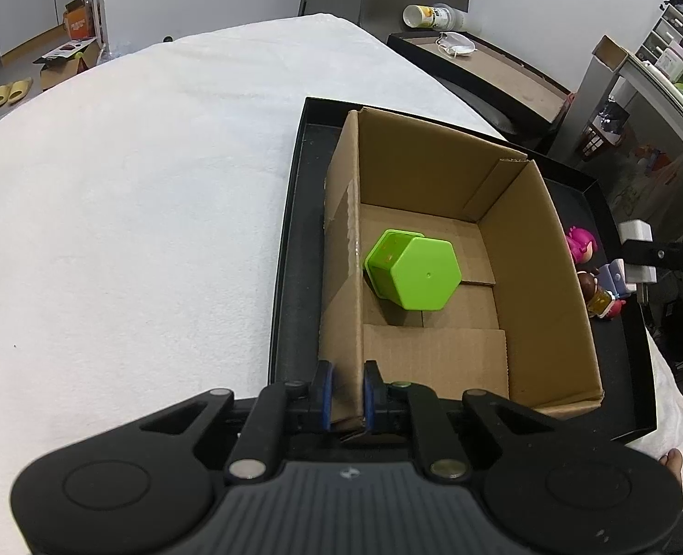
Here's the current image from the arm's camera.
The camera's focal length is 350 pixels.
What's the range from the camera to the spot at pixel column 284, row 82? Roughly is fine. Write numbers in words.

Forty centimetres.

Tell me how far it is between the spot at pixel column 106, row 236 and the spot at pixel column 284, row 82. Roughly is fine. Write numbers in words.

Thirty centimetres.

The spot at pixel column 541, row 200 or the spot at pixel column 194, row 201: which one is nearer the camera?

The spot at pixel column 541, row 200.

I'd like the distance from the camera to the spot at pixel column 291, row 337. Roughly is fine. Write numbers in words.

Twenty-four centimetres.

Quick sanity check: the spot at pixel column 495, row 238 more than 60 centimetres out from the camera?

No.

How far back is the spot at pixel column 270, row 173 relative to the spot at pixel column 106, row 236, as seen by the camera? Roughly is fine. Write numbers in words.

Six centimetres.

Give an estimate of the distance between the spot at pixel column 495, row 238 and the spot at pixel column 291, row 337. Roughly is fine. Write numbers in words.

Twenty centimetres.

